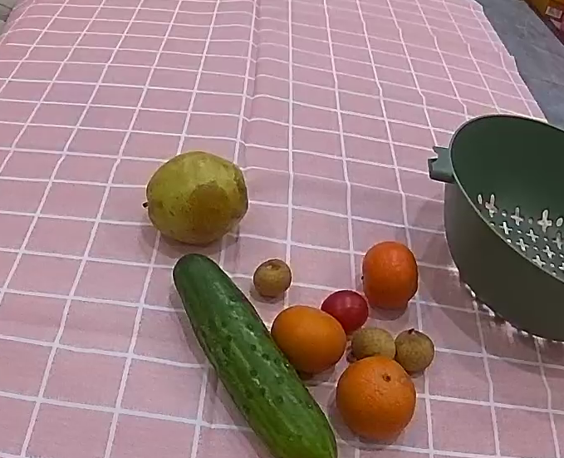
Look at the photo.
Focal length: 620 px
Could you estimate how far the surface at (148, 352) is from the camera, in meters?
0.386m
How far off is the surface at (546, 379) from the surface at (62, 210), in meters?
0.390m
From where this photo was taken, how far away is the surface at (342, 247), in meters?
0.482m
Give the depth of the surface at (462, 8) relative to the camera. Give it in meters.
0.933m
